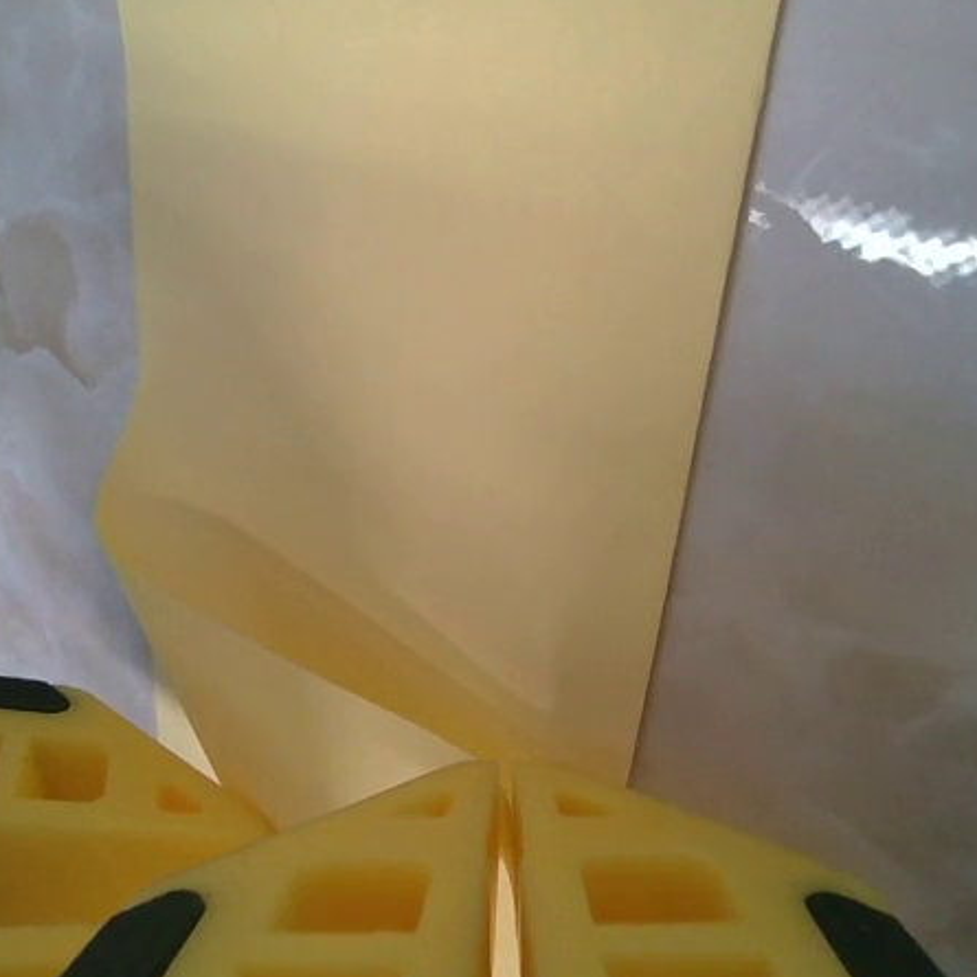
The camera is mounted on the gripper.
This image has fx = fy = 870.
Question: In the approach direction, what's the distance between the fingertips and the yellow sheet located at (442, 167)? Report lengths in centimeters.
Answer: 2.9 cm

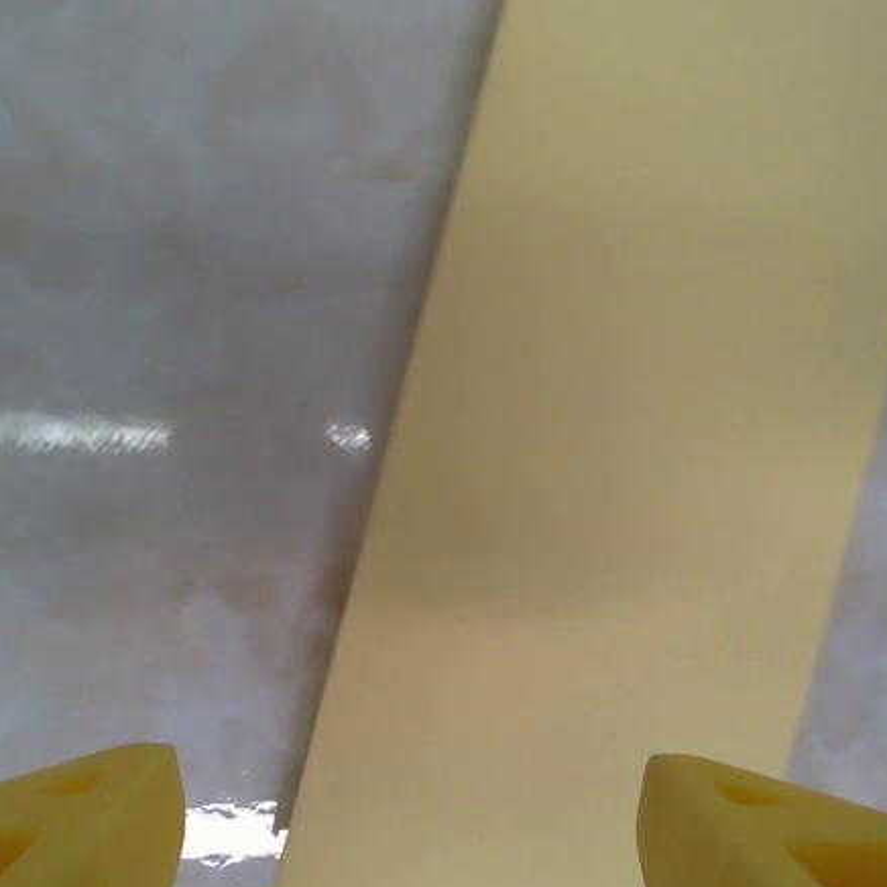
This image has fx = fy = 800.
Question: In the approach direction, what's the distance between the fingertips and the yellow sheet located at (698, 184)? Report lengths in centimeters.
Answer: 8.9 cm

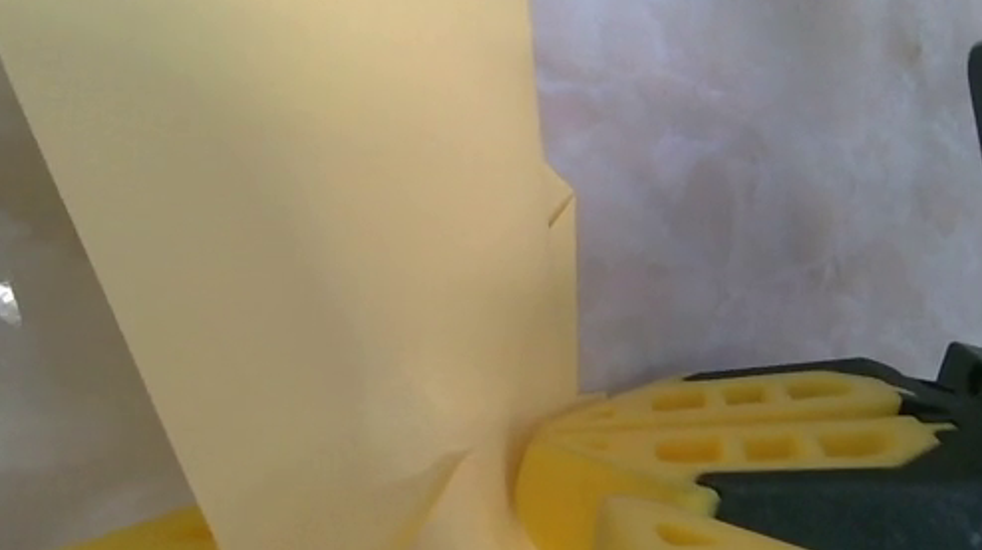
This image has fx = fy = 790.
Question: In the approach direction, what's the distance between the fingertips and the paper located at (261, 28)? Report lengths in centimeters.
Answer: 3.8 cm

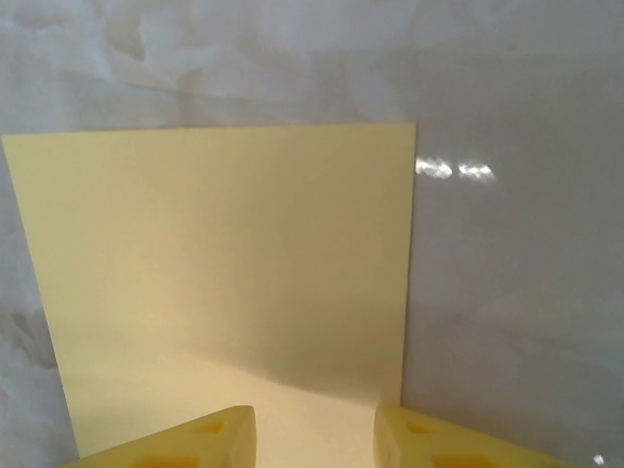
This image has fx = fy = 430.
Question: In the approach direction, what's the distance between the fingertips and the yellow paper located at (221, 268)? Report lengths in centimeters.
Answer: 3.0 cm

